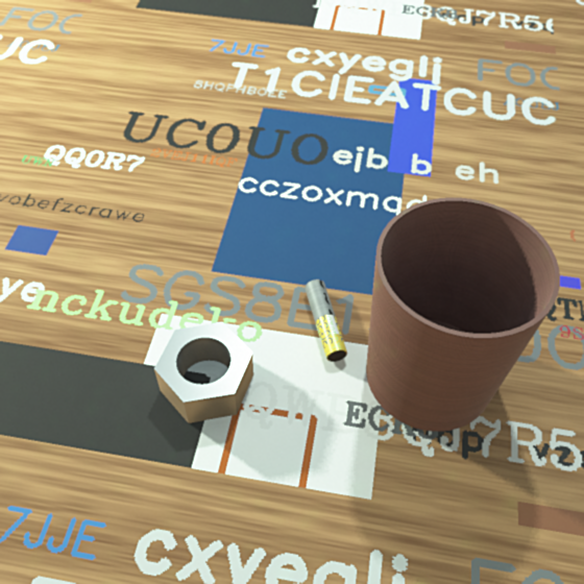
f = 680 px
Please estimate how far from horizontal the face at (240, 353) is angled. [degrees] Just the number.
0
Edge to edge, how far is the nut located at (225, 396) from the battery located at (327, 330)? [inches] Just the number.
1.4
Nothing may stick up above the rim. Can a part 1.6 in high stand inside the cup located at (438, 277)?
Yes.
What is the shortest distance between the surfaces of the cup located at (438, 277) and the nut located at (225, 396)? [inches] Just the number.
2.1
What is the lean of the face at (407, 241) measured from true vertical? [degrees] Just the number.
3
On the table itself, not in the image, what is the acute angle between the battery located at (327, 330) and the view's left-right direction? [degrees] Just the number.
77
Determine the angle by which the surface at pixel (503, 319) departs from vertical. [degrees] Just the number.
3
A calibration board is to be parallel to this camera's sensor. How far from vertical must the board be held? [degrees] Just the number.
53
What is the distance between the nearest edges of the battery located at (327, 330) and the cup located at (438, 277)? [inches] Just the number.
0.4
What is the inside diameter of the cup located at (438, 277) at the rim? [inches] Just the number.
2.6
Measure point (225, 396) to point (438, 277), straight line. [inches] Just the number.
4.4
